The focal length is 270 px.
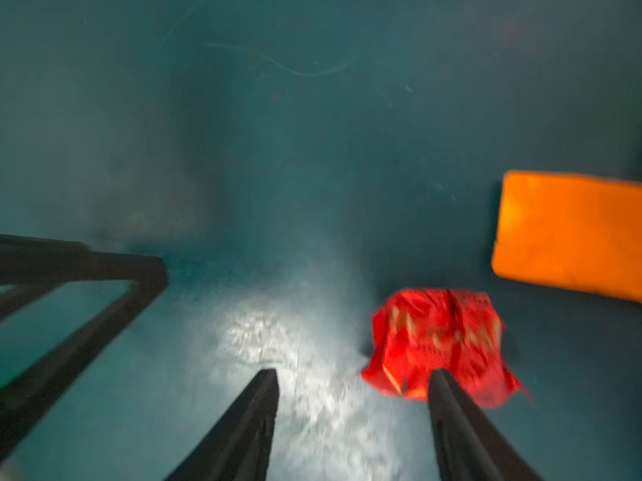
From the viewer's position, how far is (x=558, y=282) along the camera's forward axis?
0.141 m

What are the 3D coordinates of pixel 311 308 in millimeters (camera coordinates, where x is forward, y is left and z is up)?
(178, 6, -41)

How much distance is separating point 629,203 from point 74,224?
14.03 inches

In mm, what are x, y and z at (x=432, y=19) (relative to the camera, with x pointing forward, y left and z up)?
(176, -76, 139)

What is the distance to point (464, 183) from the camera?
6.57 inches

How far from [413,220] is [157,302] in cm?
18.3

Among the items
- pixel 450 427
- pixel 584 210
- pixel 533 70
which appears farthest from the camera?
pixel 533 70

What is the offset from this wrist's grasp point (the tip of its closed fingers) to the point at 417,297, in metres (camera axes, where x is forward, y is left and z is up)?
(0.043, -0.044, 0.022)

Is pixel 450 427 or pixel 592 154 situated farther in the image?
pixel 592 154

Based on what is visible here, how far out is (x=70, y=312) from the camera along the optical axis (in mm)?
205

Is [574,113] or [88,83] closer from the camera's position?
[574,113]

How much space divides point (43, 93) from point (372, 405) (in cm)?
32.3

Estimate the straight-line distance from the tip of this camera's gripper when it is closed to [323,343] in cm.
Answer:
8.1

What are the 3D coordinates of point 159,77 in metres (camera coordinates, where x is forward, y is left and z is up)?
(0.207, 0.119, 0.113)

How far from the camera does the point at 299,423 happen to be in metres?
0.174

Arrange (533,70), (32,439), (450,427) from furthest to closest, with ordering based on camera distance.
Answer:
(32,439)
(533,70)
(450,427)

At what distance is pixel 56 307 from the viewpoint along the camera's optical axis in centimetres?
20.8

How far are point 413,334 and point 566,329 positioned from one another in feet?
0.334

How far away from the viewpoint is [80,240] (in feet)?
0.686

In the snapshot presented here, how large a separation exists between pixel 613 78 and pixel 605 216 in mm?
89

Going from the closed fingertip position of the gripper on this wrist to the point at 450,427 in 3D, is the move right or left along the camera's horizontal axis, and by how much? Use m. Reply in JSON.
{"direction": "right", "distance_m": 0.031}

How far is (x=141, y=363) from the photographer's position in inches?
7.70

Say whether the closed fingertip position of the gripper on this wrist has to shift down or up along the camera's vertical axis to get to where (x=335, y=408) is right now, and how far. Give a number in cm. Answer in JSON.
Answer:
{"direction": "down", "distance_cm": 4.9}

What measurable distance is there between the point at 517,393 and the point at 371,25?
240mm

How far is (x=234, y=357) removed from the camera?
0.184 metres

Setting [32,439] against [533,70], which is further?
[32,439]

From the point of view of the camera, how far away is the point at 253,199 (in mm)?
189
